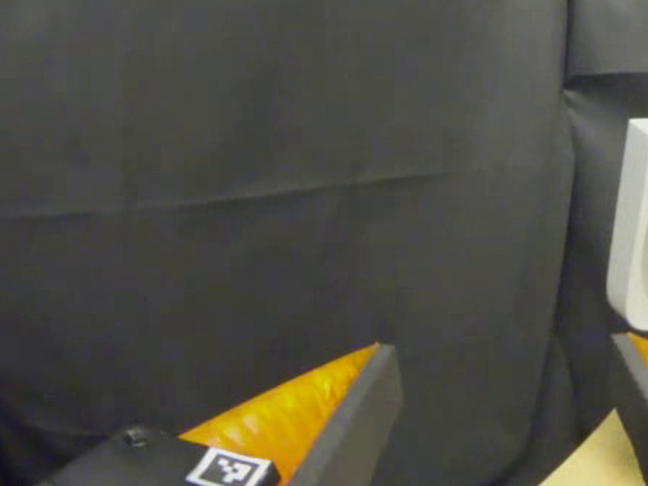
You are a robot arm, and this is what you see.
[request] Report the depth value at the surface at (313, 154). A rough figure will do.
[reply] Approx. 29 inches
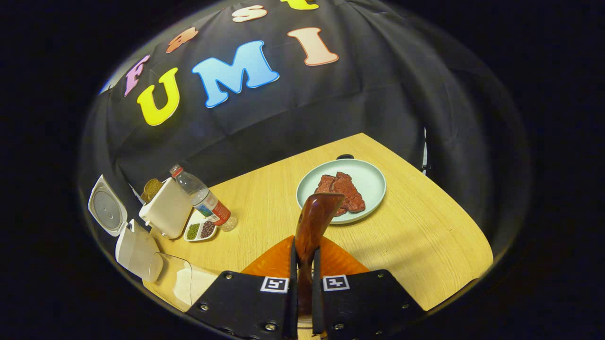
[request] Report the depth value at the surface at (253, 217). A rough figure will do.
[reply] Approx. 14 inches
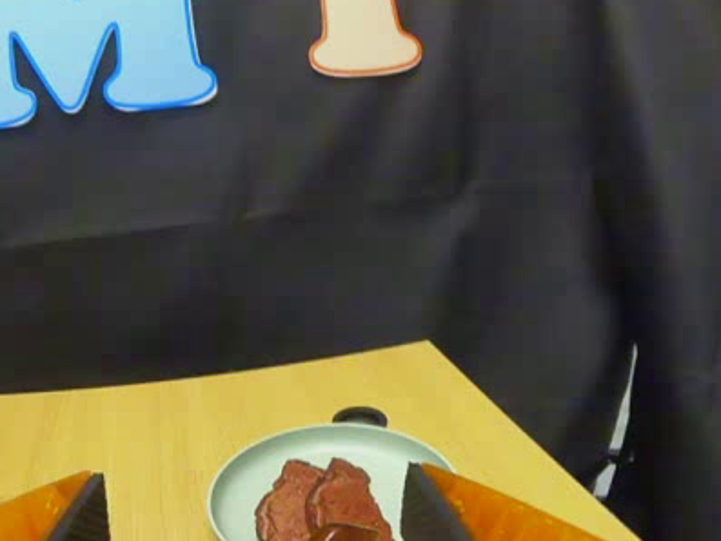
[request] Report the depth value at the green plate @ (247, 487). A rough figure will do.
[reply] Approx. 18 inches
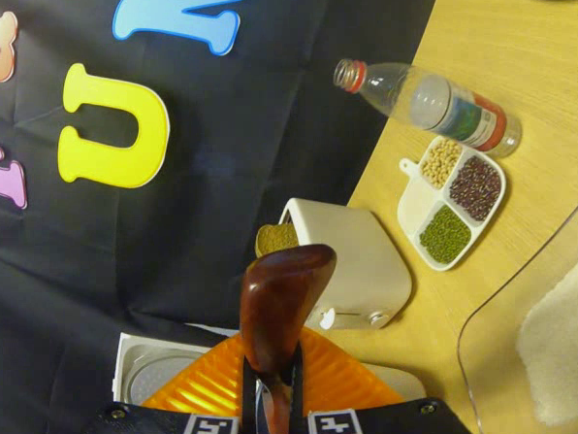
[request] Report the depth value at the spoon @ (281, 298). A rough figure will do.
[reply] Approx. 4 inches
